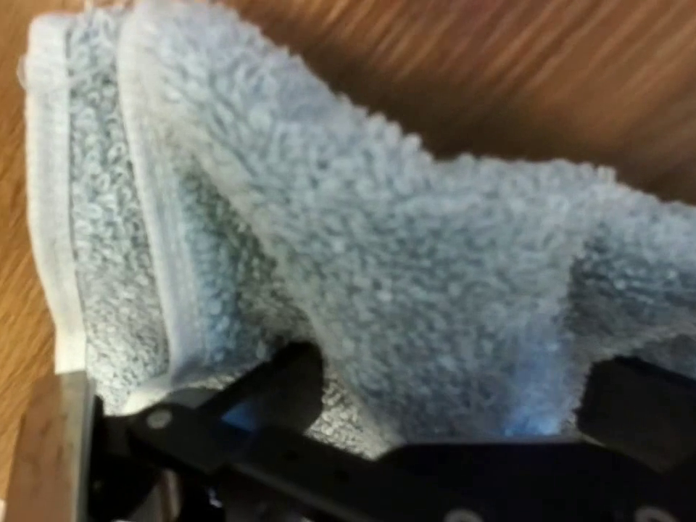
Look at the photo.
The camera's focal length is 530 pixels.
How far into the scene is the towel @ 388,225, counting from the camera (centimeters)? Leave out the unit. 10.5
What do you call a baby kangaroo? A joey
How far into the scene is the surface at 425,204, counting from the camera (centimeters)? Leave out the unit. 10.3
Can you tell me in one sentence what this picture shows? A crumpled grey terry cloth with pale stitched edges lies on a wood-grain surface, with the dark parts of a gripper in front of it.
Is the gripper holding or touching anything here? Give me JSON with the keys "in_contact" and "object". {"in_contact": true, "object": "grey terry cloth"}
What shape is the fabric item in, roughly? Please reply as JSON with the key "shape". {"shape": "irregular, bunched and folded"}
